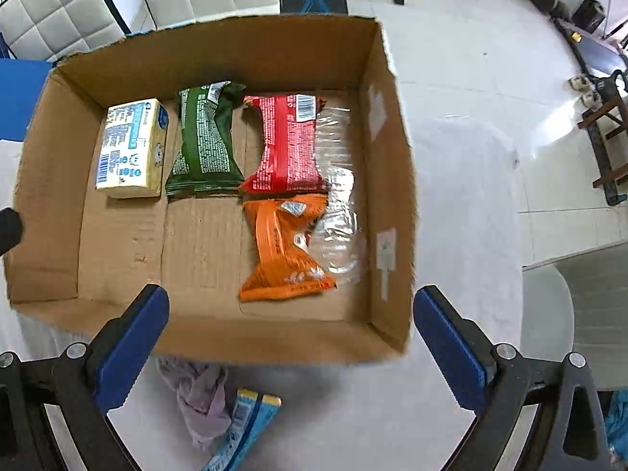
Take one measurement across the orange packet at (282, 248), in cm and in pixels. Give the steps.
Actual span ≈ 7.8 cm
Endpoints: (278, 199), (288, 298)
Apparent span = √((288 − 278)² + (298 − 199)²) = 100 px
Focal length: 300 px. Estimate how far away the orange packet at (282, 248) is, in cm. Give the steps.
Depth = focal length × actual span ÷ apparent span = 300 × 7.8 ÷ 100 = 23.4 cm
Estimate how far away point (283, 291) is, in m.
0.227
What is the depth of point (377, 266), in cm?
22.7
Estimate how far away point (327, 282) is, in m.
0.222
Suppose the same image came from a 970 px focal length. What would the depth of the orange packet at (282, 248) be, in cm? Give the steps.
Depth = focal length × actual span ÷ apparent span = 970 × 7.8 ÷ 100 = 75.7 cm
